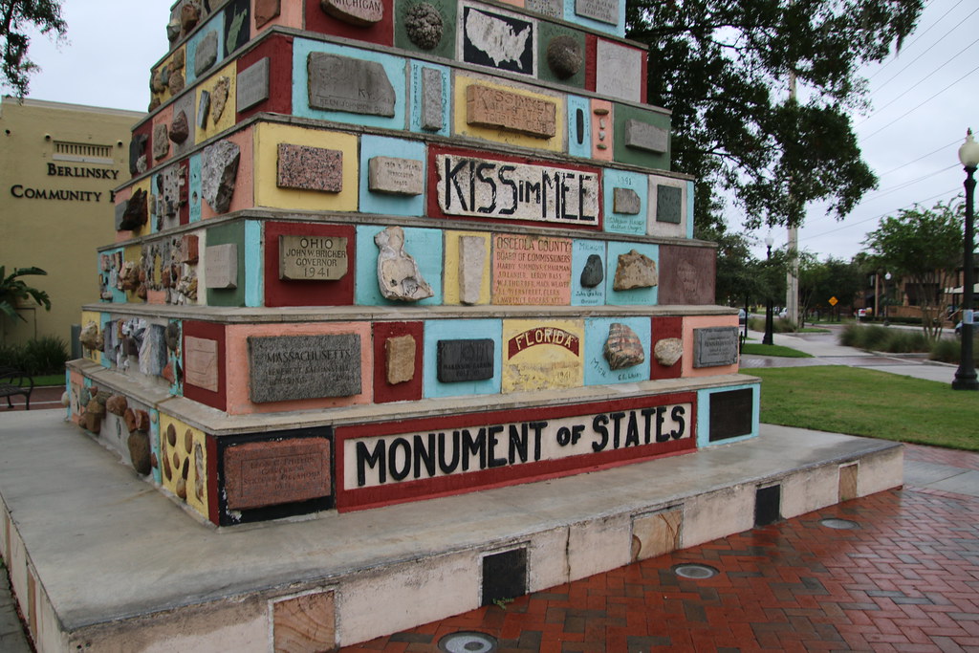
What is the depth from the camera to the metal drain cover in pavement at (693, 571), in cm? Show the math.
Opposite edges: (674, 571), (717, 571)
Real span across the view ≈ 27.2 cm
Span in pixels = 717 − 674 = 43 px
Focal length ≈ 730 px
Depth = focal length × real span ÷ span in pixels = 730 × 27.2 ÷ 43 = 461.8 cm
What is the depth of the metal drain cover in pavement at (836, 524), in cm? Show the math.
Opposite edges: (820, 522), (857, 525)
Real span across the view ≈ 28.9 cm
Span in pixels = √((857 − 820)² + (525 − 522)²) = 37 px
Depth = focal length × real span ÷ span in pixels = 730 × 28.9 ÷ 37 = 570.2 cm
